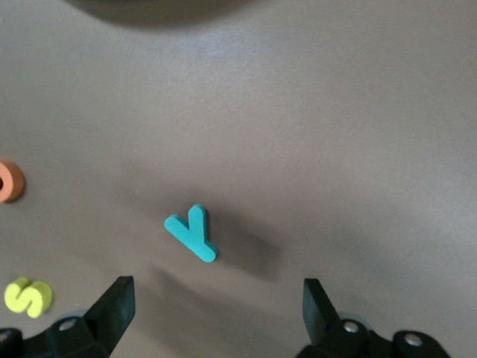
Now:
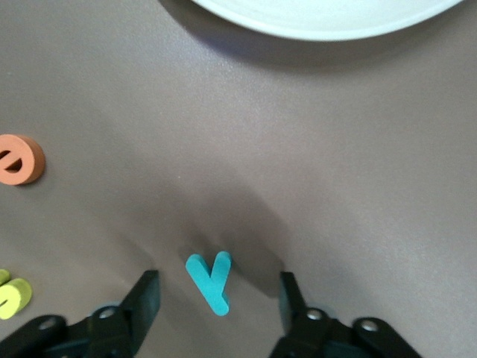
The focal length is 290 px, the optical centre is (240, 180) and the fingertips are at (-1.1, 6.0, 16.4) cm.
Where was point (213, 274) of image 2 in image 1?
[190, 226]
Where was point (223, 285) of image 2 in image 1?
[202, 233]
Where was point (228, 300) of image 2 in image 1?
[212, 245]
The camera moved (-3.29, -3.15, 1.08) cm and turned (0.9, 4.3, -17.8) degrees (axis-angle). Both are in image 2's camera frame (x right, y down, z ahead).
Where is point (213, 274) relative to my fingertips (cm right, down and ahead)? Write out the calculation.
Match in image 1: (190, 226)
Lens distortion: small
With the camera's turn undone = (190, 226) rotated by (-0.9, -4.3, 17.8) degrees = (155, 210)
Parallax in y = 210 − 274 = -64 px
Pixels from centre = 210 − 180 = 30 px
Depth = (focal length × move down − pixels from centre × move ahead) ÷ parallax = (290 × (-3.15) − 30 × 1.08) ÷ (-64) = (-913.5 − 32.4) ÷ (-64) = -945.9 ÷ (-64) = 14.8 cm
Right of the camera = (x − centre x) × depth ÷ focal length = (213 − 240) × 14.8 ÷ 290 = -1.4 cm
Down from the camera = (y − centre y) × depth ÷ focal length = (274 − 180) × 14.8 ÷ 290 = 4.8 cm
Offset = (right, down, depth) − fingertips = (-1.4, 4.8, 14.8) − (-1.1, 6.0, 16.4) = (-0.3, -1.2, -1.6) cm
If I closed now, would that point be between the fingertips? maybe
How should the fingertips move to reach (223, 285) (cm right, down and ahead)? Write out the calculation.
Match in image 1: (202, 233)
Lens distortion: small
With the camera's turn undone = (202, 233) rotated by (-0.9, -4.3, 17.8) degrees = (164, 221)
Parallax in y = 221 − 285 = -64 px
Pixels from centre = 221 − 180 = 41 px
Depth = (focal length × move down − pixels from centre × move ahead) ÷ parallax = (290 × (-3.15) − 41 × 1.08) ÷ (-64) = (-913.5 − 44.28) ÷ (-64) = -957.78 ÷ (-64) = 15.0 cm
Right of the camera = (x − centre x) × depth ÷ focal length = (223 − 240) × 15.0 ÷ 290 = -0.9 cm
Down from the camera = (y − centre y) × depth ÷ focal length = (285 − 180) × 15.0 ÷ 290 = 5.4 cm
Offset = (right, down, depth) − fingertips = (-0.9, 5.4, 15.0) − (-1.1, 6.0, 16.4) = (0.2, -0.6, -1.4) cm
If I closed now, would that point be between the fingertips? yes
